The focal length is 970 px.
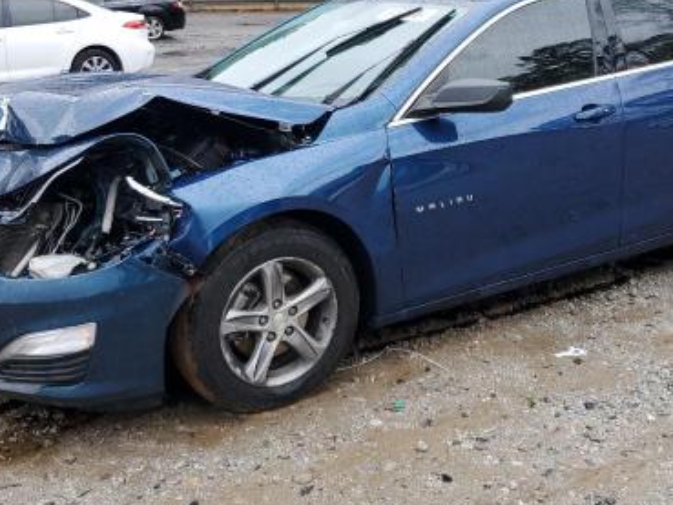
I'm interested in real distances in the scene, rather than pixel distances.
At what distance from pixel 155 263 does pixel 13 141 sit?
87 centimetres

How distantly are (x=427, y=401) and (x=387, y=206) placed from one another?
2.62 feet

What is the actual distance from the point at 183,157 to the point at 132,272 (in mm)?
546

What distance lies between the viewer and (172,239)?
3501 mm

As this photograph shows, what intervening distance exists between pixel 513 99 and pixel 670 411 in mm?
1484

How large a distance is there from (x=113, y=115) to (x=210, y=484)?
139 centimetres

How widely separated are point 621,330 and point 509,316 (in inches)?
20.9

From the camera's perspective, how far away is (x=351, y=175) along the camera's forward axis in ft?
12.5

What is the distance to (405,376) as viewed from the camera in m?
4.15

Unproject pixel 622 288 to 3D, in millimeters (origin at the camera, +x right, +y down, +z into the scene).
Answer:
(1508, 192, 5069)

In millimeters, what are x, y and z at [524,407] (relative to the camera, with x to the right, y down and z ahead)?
(744, 612, 3851)

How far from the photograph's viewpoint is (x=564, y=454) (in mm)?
3496

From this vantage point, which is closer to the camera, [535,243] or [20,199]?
[20,199]

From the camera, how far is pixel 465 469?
343 cm

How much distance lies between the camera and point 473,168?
4092mm

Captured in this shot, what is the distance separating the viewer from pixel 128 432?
12.4ft

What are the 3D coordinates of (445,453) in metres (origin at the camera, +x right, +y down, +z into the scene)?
(0.40, 0.72, 3.54)

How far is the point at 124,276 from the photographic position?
11.4ft

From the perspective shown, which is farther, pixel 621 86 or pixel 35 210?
pixel 621 86

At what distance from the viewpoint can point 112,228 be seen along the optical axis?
12.0 ft

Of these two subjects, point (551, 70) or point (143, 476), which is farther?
point (551, 70)
